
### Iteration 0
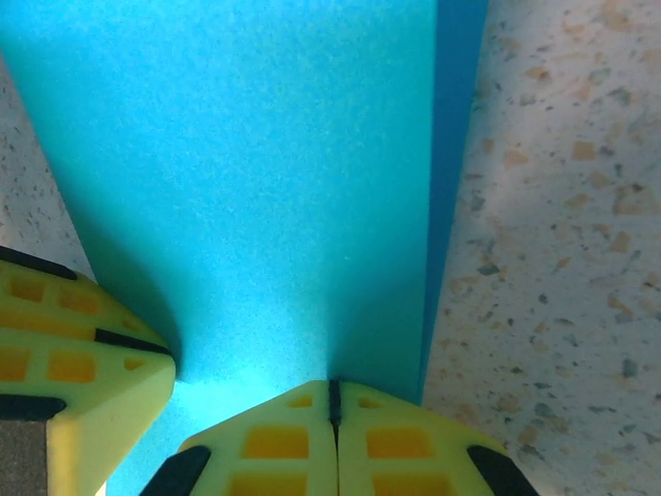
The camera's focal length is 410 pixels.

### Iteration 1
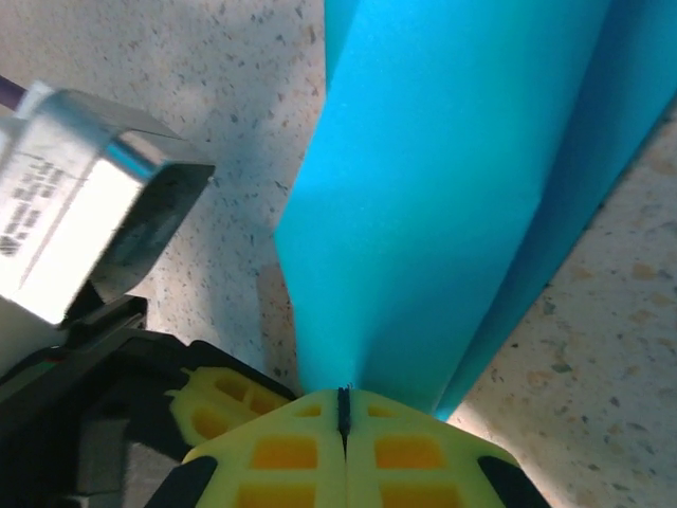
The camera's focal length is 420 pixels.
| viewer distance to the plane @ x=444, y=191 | 7.3 cm |
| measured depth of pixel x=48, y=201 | 7.9 cm |
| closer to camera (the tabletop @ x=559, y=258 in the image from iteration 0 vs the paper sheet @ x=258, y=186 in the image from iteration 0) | the tabletop |
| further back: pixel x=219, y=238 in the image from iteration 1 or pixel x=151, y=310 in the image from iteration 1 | pixel x=151, y=310 in the image from iteration 1 |
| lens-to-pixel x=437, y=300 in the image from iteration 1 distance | 8.0 cm |
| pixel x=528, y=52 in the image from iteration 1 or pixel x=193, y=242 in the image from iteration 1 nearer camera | pixel x=528, y=52 in the image from iteration 1 |
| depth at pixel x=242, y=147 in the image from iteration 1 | 14.2 cm |
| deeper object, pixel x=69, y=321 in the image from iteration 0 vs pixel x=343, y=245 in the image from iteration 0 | pixel x=69, y=321 in the image from iteration 0 |
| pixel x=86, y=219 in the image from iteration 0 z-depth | 11.3 cm |
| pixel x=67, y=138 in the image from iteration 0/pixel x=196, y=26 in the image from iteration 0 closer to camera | pixel x=196, y=26 in the image from iteration 0 |
